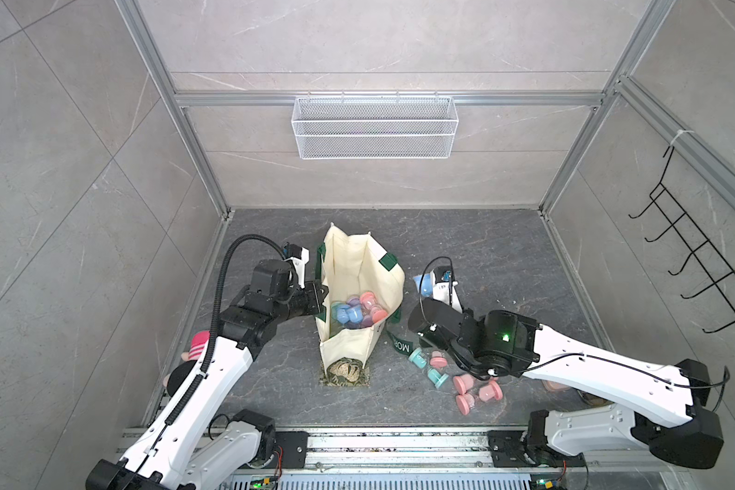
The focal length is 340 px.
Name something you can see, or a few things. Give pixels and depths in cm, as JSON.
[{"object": "pink hourglass in bag", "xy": [368, 300], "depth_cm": 91.5}, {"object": "blue hourglass", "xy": [355, 313], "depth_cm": 86.4}, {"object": "cream canvas tote bag", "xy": [354, 263], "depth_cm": 96.2}, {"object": "pink hourglass", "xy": [492, 391], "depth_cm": 81.6}, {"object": "white wire mesh basket", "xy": [423, 131], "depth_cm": 90.3}, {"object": "aluminium base rail", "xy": [358, 464], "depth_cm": 74.4}]
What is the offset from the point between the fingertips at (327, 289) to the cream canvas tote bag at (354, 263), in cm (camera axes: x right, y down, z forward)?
5.3, -4.4, 18.4
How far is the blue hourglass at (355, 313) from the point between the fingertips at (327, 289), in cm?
13.0
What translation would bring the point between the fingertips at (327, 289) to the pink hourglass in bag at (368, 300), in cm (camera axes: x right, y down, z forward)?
9.5, 5.1, 13.7
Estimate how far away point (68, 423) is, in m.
0.636
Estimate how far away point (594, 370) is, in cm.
43.0
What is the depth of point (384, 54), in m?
0.857
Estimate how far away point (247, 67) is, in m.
0.884
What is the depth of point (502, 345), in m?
0.452
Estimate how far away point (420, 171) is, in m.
1.174
